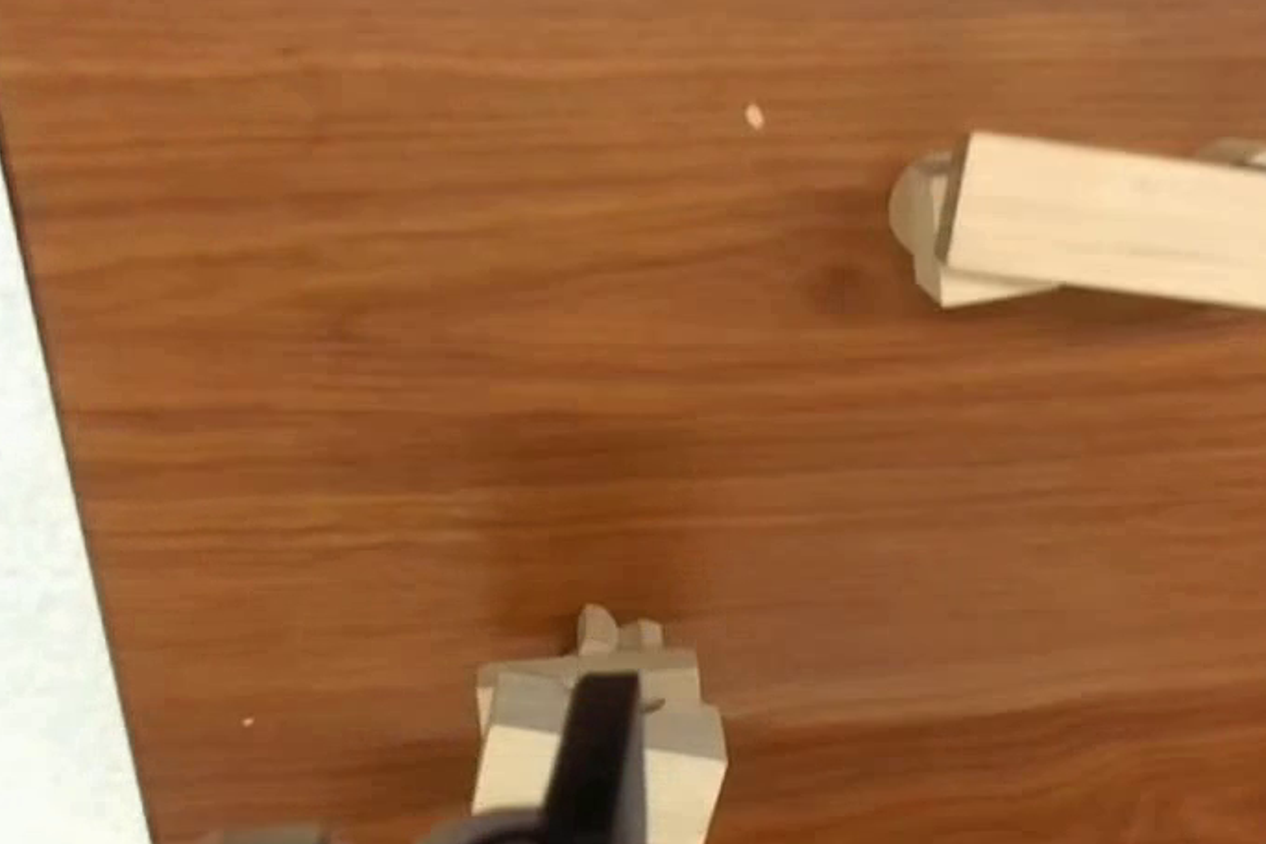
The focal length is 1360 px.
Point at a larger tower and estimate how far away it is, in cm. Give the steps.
Pixel: (1154, 226)
Endpoints: (1143, 295), (1147, 155)
Size in pixels = √((1147 - 1143)² + (295 - 155)²) = 140 px
Real size ≈ 3.0 cm
Depth = focal length · real size / size in pixels = 1360 · 3.0 / 140 = 29.1 cm
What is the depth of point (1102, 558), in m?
0.41
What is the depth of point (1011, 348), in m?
0.38
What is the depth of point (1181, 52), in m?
0.36
